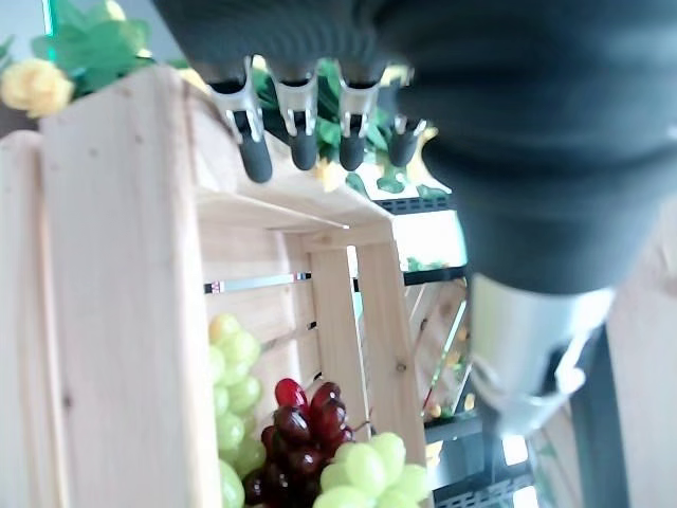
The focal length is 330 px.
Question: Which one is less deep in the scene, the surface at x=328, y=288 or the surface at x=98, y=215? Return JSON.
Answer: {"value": "surface at x=98, y=215"}

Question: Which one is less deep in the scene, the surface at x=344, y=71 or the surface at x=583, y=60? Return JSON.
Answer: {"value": "surface at x=583, y=60"}

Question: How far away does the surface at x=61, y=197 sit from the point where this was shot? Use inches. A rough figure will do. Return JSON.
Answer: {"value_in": 4}

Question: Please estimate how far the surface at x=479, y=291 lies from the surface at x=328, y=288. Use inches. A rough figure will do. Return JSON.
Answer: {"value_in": 14}

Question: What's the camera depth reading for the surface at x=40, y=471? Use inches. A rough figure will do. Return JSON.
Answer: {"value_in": 4}

